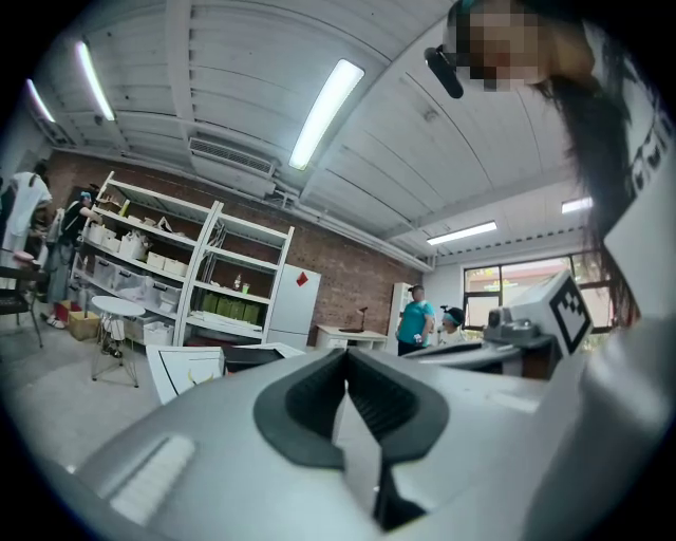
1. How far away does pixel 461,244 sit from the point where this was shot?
3.266 metres
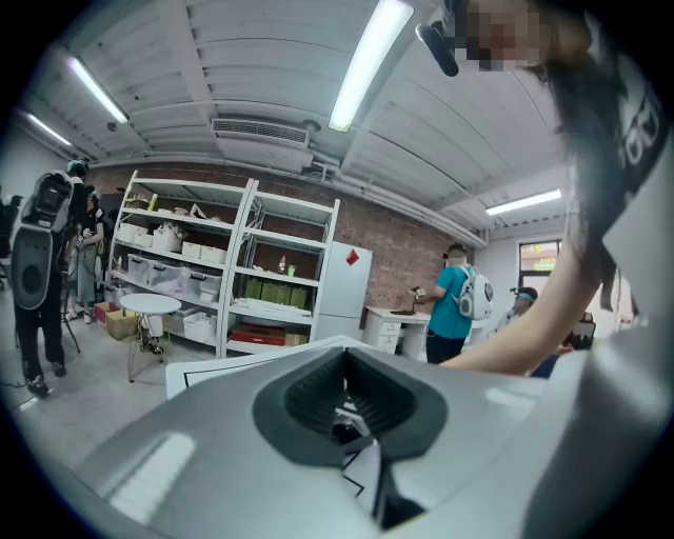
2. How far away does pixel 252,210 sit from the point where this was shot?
2.017 metres
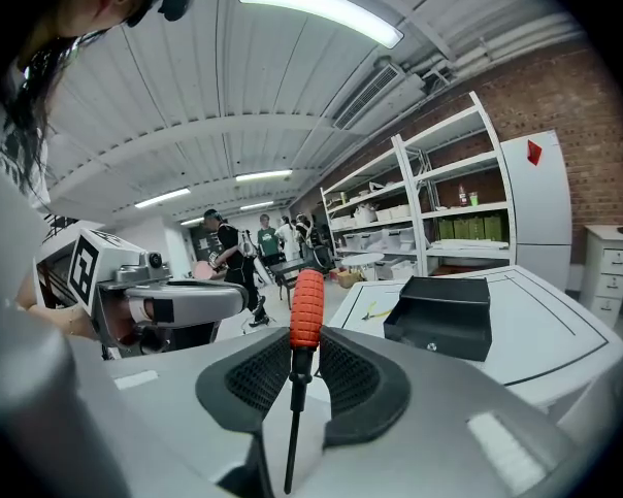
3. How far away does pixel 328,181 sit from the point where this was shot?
4.031 metres
